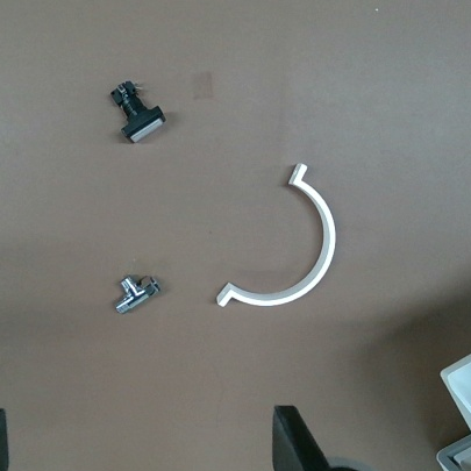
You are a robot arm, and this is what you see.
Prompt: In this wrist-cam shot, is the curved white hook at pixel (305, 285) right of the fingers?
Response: Yep

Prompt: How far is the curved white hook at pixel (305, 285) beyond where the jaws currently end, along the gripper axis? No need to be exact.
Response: 39 centimetres along the approach axis.

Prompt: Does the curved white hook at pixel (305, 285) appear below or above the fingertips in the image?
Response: In the image, the curved white hook at pixel (305, 285) is above the fingertips.

